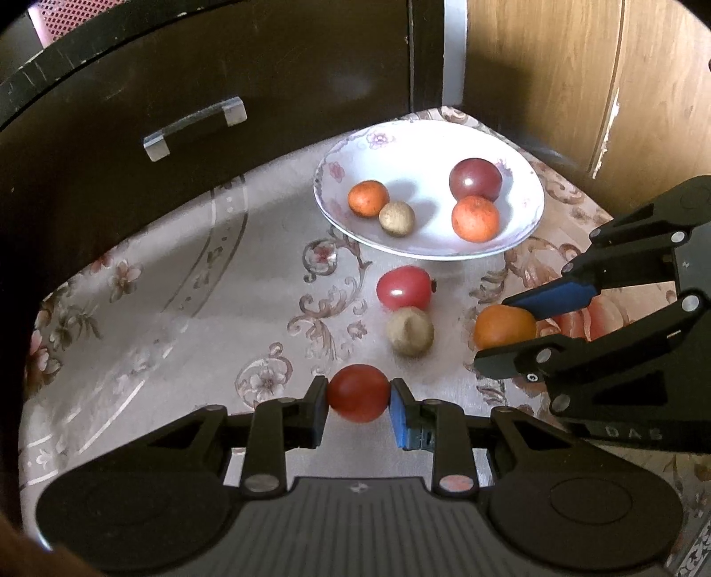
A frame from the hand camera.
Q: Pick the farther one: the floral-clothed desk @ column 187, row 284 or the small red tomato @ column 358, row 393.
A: floral-clothed desk
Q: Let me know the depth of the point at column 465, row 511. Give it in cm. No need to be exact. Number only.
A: 5
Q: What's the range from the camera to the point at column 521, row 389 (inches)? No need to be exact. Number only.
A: 7
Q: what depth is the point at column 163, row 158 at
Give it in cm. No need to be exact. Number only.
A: 22
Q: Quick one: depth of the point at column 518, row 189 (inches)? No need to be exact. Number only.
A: 9
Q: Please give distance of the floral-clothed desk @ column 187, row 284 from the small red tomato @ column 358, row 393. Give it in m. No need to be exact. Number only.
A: 0.17
